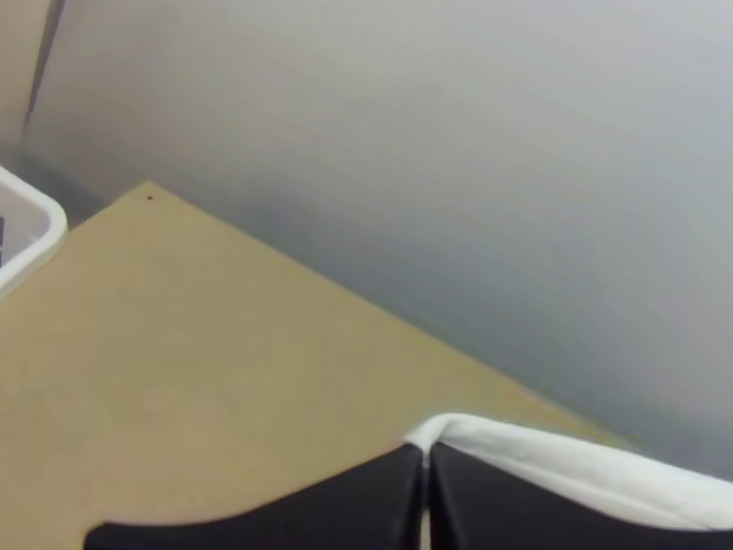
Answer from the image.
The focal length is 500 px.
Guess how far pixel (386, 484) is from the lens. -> About 2.8 inches
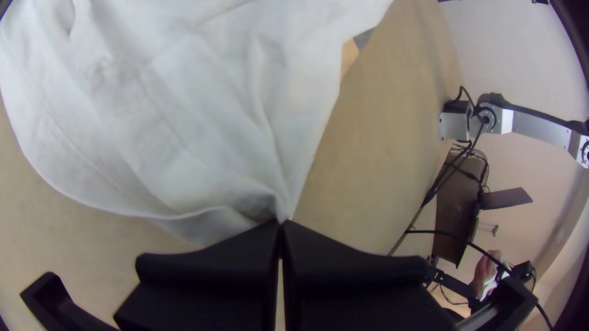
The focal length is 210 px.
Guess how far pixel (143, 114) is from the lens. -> About 4.2 inches
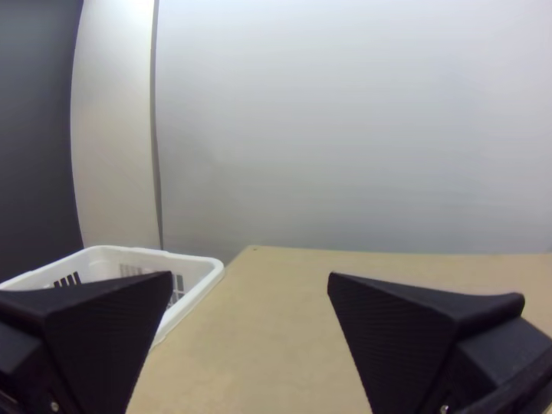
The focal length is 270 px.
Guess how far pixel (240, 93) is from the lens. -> About 25.9 inches
